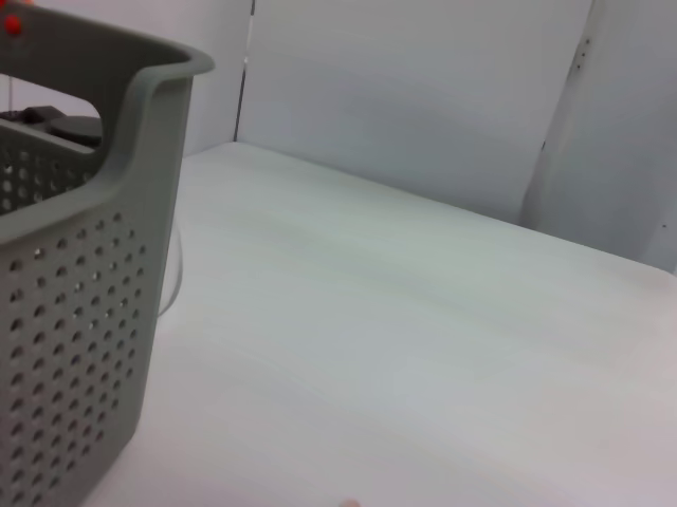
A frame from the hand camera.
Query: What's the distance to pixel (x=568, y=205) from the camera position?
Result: 79 centimeters
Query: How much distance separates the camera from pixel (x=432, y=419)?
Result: 39 centimeters
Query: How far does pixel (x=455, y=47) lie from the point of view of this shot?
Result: 76 centimeters
